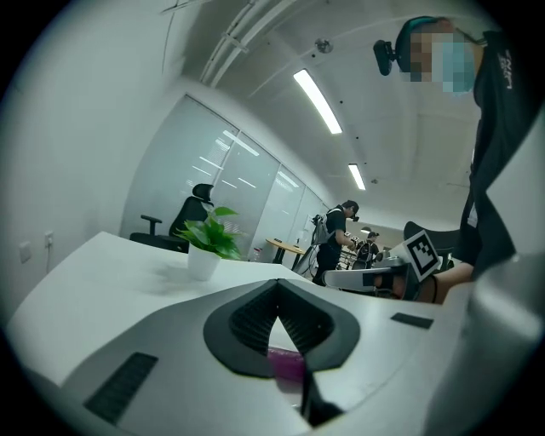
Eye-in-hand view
I'd like to know which is nearer the camera: the spot at pixel (258, 180) or the spot at pixel (187, 271). Reply in plain English. -> That would be the spot at pixel (187, 271).
closer one? the spot at pixel (340, 248) / the spot at pixel (243, 192)
Reply in plain English. -> The spot at pixel (340, 248).
Estimate depth: the spot at pixel (235, 139). Reply in plain English. -> Its depth is about 202 cm.
